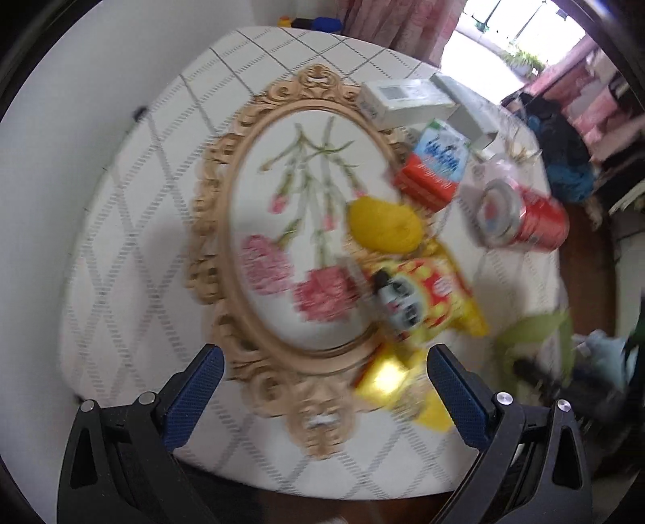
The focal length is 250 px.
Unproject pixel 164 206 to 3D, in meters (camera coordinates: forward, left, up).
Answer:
(0.156, 0.122, 0.051)

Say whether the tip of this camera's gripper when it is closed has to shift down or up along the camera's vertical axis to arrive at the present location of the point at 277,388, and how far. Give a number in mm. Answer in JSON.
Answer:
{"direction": "down", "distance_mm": 40}

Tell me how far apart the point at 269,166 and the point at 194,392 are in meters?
0.16

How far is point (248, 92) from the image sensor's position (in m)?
0.18

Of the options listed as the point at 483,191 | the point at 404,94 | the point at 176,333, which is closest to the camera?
the point at 176,333

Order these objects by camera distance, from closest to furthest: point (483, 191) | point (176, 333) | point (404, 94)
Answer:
point (176, 333) < point (404, 94) < point (483, 191)

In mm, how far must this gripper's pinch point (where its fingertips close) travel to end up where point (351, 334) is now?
36

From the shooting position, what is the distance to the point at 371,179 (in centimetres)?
18.2

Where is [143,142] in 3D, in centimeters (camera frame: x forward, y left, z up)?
(16.1, 17.0, 12.3)

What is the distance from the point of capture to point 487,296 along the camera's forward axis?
18.4 centimetres

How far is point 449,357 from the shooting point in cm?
9.2

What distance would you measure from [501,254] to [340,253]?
0.16 meters

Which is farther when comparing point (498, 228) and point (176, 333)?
point (498, 228)

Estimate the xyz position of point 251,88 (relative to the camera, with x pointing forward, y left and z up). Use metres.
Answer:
(0.183, 0.071, 0.180)

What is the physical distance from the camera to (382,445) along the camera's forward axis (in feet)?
0.49

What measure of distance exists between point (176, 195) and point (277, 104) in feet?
0.39

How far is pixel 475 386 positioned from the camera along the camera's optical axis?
0.07 metres

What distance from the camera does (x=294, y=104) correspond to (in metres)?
0.18

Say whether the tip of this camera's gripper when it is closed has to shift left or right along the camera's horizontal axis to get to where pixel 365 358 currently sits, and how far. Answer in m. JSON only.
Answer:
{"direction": "right", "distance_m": 0.027}

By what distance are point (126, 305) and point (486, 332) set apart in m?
0.29

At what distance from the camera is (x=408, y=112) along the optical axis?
7.06 inches

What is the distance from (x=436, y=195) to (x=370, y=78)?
0.519ft

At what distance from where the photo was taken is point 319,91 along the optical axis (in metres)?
0.19

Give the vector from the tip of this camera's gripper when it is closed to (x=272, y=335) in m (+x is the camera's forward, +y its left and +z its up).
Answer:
(0.023, 0.034, -0.005)

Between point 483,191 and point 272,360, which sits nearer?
point 272,360

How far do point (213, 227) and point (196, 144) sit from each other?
0.08 metres

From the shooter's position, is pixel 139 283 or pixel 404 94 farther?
pixel 404 94
